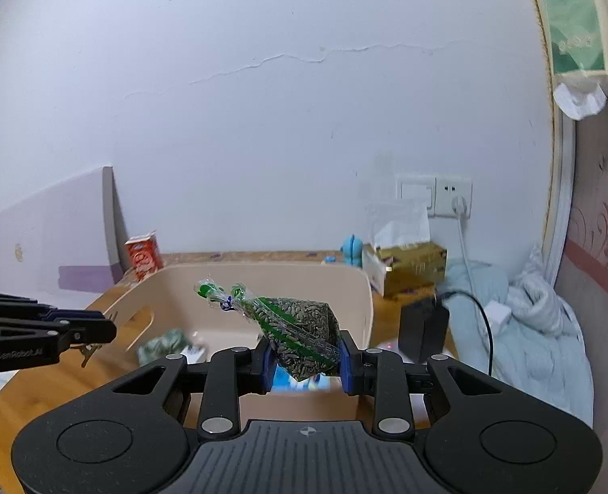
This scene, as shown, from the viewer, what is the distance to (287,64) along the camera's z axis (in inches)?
22.74

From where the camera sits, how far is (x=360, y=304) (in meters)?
0.346

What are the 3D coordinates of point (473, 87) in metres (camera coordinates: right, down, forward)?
(0.363, -0.357, 0.510)

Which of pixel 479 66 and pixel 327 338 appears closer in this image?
pixel 327 338

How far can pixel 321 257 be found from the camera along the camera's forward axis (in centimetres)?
68.9

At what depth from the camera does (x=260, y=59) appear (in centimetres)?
58.3

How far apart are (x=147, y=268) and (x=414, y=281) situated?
20.34 inches

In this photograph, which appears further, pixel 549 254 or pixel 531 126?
pixel 549 254

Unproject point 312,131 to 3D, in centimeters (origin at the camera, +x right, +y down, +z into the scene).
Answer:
(1.9, -25.5, 62.9)

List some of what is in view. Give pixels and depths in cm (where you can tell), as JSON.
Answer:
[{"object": "pale blanket", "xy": [530, 331], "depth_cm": 43.7}, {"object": "black charger", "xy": [423, 328], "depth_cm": 28.4}, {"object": "basket", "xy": [362, 291]}]

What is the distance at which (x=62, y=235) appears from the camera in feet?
2.651

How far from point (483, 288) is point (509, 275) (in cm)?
17.8

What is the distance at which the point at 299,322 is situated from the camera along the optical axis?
12.6cm

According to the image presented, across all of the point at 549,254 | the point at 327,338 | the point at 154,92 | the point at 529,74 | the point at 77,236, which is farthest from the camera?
the point at 77,236

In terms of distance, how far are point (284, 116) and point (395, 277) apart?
420 mm

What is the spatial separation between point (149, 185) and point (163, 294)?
48.7 centimetres

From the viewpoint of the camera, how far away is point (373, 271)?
1.764 feet

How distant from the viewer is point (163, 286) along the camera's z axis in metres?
0.409
